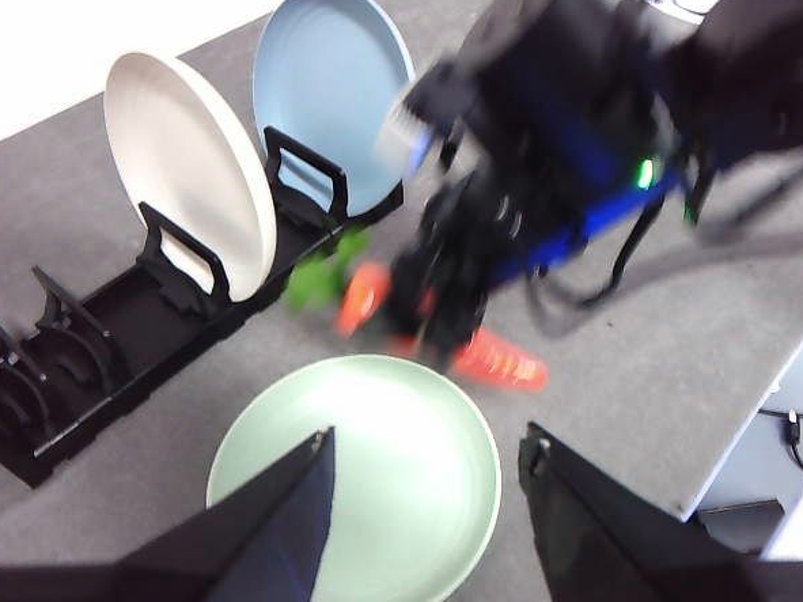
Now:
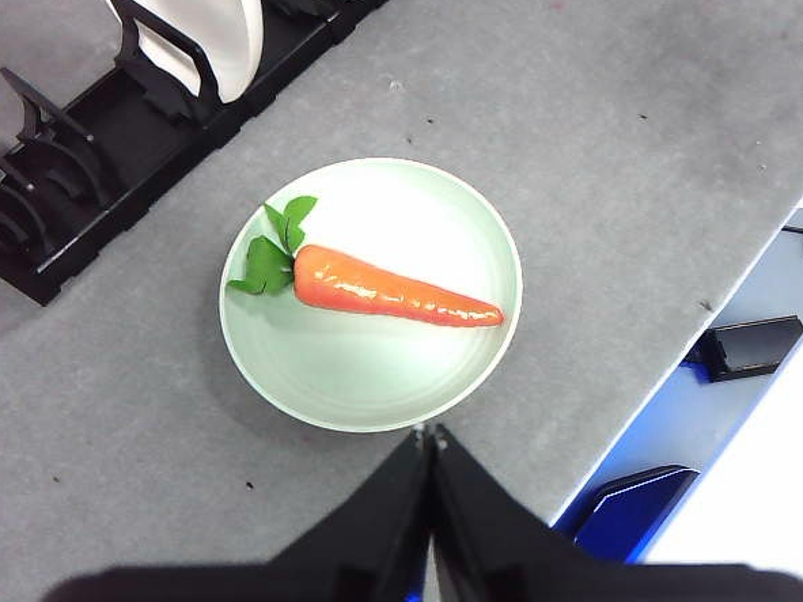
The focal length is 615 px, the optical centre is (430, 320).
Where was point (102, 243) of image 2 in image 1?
[100, 428]
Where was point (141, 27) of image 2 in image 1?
[165, 234]
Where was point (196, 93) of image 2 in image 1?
[208, 291]
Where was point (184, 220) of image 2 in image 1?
[182, 407]
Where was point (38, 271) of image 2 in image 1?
[35, 455]
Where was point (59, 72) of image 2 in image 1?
[82, 265]
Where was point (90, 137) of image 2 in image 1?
[106, 333]
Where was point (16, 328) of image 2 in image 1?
[3, 510]
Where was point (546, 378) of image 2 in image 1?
[527, 579]
